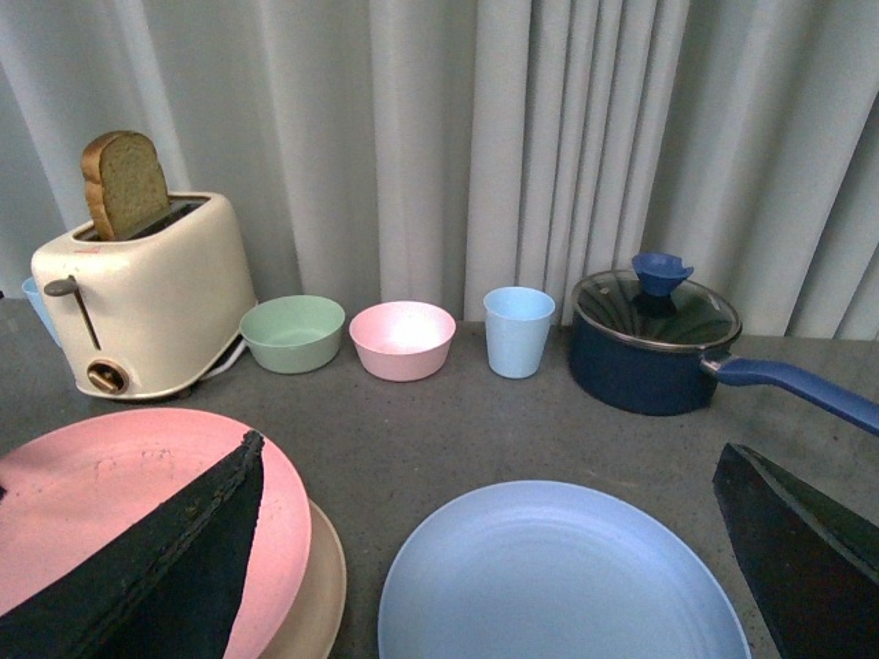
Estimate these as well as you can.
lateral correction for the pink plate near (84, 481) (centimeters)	left by 27.2
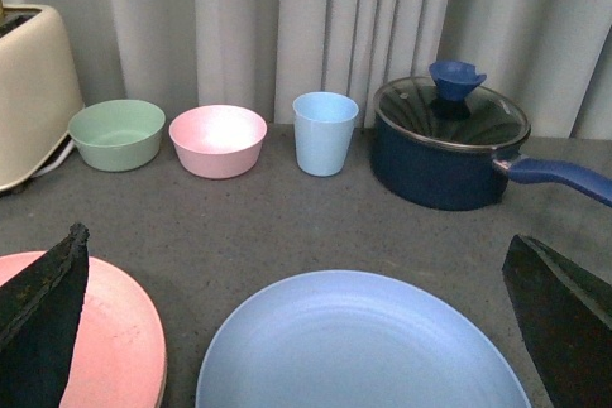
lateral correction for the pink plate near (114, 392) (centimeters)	left by 10.5
